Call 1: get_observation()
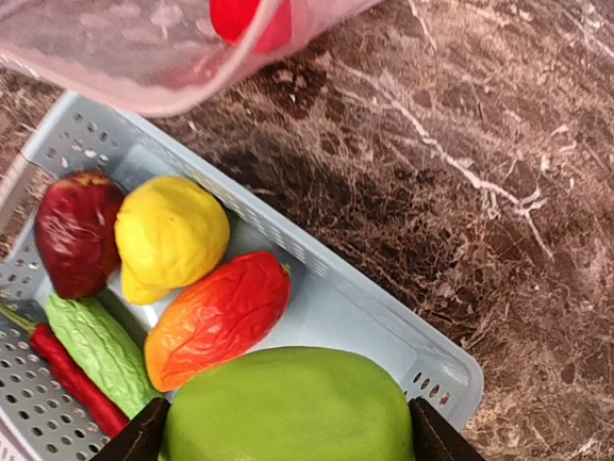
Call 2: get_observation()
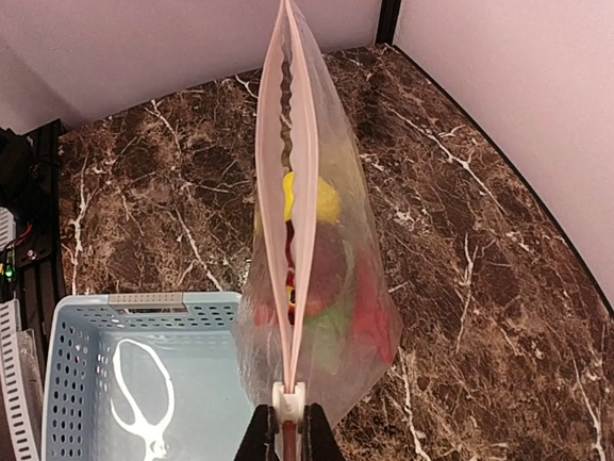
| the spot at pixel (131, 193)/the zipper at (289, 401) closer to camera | the zipper at (289, 401) |
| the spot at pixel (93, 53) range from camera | 50.8 cm |
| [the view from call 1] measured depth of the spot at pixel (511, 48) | 27.2 cm |
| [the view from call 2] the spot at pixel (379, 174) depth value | 52.3 cm |
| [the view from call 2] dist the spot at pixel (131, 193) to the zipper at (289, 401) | 47.6 cm |
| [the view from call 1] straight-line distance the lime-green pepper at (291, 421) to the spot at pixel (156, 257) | 13.8 cm |
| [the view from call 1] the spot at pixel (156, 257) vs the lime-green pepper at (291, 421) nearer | the lime-green pepper at (291, 421) |
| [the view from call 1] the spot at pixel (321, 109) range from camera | 26.6 cm |
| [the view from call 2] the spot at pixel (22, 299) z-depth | 38.6 cm |
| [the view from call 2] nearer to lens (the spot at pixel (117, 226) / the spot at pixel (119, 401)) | the spot at pixel (119, 401) |
